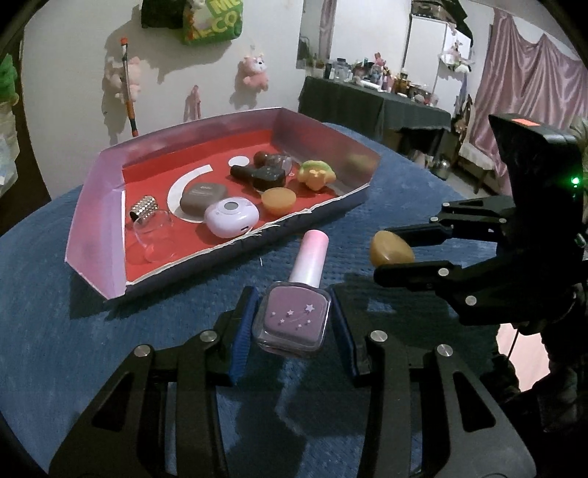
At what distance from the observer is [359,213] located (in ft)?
0.87

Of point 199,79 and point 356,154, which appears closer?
point 356,154

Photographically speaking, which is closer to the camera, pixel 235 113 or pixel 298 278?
pixel 298 278

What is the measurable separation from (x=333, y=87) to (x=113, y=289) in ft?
4.83

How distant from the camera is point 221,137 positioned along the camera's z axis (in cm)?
32.8

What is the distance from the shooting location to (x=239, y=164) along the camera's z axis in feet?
1.07

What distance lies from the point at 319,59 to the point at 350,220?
1.58 m

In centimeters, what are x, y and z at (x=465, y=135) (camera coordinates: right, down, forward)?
(205.9, -117.4, 192.2)

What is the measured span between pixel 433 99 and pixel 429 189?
1767 millimetres

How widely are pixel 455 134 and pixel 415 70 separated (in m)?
0.95

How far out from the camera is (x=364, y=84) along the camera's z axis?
1286 millimetres

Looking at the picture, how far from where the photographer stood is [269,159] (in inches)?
11.57

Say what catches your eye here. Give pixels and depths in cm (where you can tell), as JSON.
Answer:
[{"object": "white round case", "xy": [232, 217], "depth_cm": 20.3}, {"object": "blue cloth", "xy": [66, 331]}, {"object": "grey case", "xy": [204, 197], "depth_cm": 23.3}, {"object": "orange puck", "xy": [278, 200], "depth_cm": 24.1}, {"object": "shallow box", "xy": [96, 206]}, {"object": "silver-capped clear bottle", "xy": [149, 221]}]

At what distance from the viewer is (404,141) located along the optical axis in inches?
75.93

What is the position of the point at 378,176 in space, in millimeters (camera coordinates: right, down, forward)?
(143, -96, 346)

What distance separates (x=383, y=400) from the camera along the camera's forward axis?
0.05m

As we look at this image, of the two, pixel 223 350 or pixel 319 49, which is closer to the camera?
pixel 223 350

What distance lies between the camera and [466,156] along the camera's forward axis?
198.1cm
